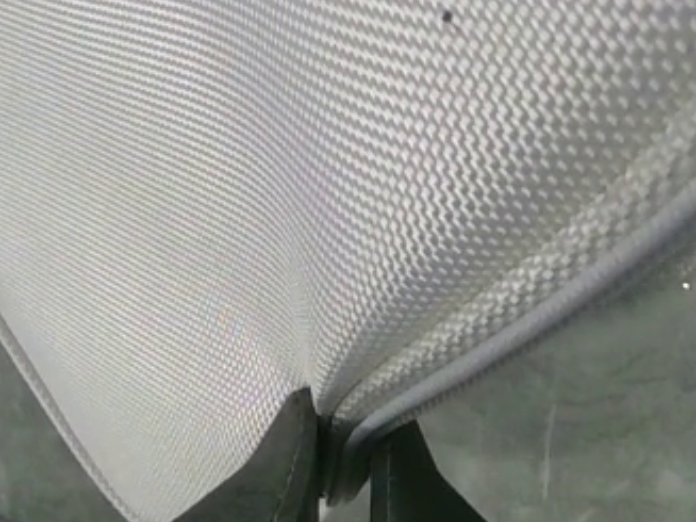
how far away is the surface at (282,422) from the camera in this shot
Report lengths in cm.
12.5

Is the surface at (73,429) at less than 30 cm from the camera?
Yes.

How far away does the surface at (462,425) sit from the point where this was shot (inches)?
9.6

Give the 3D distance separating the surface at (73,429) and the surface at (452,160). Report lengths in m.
0.153

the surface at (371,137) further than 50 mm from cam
Yes.

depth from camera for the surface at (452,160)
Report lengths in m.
0.103

